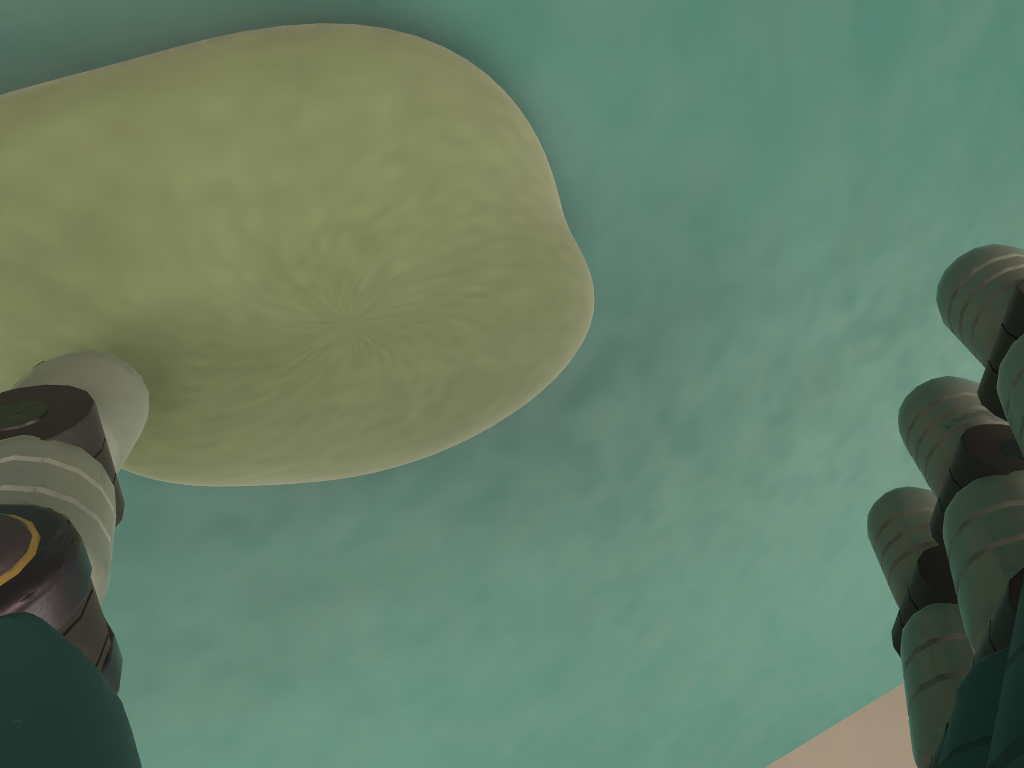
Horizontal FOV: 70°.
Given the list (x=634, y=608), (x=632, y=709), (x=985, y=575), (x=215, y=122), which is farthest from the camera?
(x=632, y=709)

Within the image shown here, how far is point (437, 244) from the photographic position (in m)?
0.282

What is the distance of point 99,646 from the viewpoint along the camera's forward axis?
13.2 cm

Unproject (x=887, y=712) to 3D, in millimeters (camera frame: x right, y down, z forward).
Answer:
(915, 801, 1776)

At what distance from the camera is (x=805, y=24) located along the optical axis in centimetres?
38.0

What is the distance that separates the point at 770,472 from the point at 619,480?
151mm

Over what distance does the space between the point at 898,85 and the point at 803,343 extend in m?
0.167

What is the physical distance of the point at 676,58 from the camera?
35.1 centimetres

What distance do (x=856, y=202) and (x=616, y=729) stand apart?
1.480ft

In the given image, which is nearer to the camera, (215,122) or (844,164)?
(215,122)

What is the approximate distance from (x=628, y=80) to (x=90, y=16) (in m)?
0.221

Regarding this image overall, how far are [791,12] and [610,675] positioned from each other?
0.466 metres

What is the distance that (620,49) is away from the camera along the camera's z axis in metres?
0.334

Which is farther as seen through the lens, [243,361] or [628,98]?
[628,98]

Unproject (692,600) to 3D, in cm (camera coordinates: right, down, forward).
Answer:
(14.3, 17.2, 57.9)

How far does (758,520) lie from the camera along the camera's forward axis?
1.883ft

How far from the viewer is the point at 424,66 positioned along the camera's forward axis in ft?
0.885

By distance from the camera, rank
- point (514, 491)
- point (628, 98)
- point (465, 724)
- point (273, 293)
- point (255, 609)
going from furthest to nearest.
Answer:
point (465, 724)
point (514, 491)
point (255, 609)
point (628, 98)
point (273, 293)

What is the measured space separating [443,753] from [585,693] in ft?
0.392

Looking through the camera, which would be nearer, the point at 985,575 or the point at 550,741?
the point at 985,575

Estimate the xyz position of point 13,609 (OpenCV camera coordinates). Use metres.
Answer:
(-0.077, 0.035, 0.112)

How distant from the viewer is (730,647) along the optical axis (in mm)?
646

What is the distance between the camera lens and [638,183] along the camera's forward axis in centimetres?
37.3
